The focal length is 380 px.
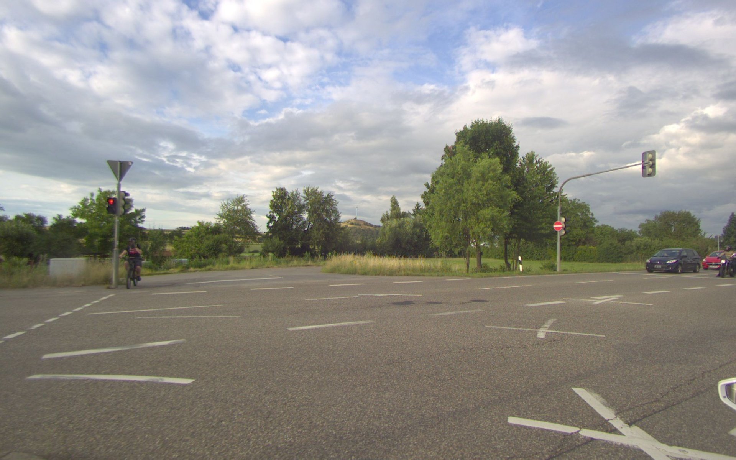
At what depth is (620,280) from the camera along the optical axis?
16020mm

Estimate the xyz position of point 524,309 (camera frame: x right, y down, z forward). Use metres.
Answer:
(3.43, 1.63, 8.38)

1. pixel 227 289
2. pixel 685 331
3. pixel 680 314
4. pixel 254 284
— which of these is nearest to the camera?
pixel 685 331

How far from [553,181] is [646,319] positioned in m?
24.6

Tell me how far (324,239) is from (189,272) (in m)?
54.3

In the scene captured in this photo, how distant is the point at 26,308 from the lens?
845 cm

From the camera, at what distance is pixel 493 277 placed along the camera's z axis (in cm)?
1749

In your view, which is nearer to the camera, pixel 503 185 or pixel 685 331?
pixel 685 331

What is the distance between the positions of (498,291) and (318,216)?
6450cm

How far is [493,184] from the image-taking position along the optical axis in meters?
25.5

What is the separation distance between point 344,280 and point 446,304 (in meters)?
7.19

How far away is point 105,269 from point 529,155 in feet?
93.6

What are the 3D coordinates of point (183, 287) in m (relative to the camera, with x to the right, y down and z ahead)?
(-6.48, 1.82, 13.02)

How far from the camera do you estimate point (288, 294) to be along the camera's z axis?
35.4 feet

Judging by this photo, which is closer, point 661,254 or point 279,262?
point 661,254

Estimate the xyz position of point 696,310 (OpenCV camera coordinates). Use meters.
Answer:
(7.33, 1.68, 8.50)

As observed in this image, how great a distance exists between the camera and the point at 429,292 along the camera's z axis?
11.7 m

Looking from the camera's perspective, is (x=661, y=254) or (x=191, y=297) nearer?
(x=191, y=297)

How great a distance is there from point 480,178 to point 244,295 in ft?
65.5

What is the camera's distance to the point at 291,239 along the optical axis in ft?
242

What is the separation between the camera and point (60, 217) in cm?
5275

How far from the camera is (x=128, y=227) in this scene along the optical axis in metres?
54.1

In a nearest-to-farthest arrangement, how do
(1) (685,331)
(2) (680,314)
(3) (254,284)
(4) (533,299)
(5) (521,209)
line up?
(1) (685,331) < (2) (680,314) < (4) (533,299) < (3) (254,284) < (5) (521,209)
